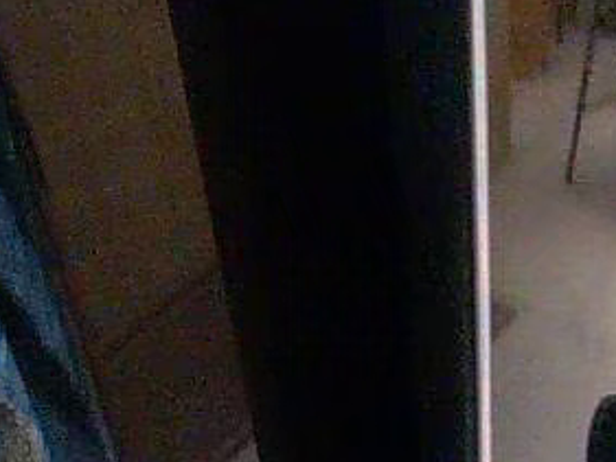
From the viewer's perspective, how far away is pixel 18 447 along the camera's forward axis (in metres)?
0.09

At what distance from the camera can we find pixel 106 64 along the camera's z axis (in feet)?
0.33

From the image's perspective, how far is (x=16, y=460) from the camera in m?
0.09

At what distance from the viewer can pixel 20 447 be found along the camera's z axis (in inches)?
3.76

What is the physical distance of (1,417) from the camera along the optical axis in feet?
0.30
